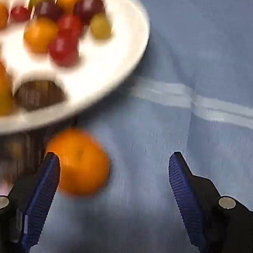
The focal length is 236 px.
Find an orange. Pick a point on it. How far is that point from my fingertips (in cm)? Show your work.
Where the fingertips would meet: at (116, 162), depth: about 12.9 cm
Orange: at (81, 162), depth: about 14.2 cm
Ahead = object depth - fingertip depth = 14.2 - 12.9 = 1.3 cm
Right of the fingertips: about -2.2 cm
Down from the fingertips: about 0.4 cm
Total distance = sqrt(ahead^2 + right^2 + down^2) = sqrt(1.3^2 + (-2.2)^2 + 0.4^2) = 2.6 cm
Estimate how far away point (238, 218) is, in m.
0.064
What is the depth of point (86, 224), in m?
0.140
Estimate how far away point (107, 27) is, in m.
0.244
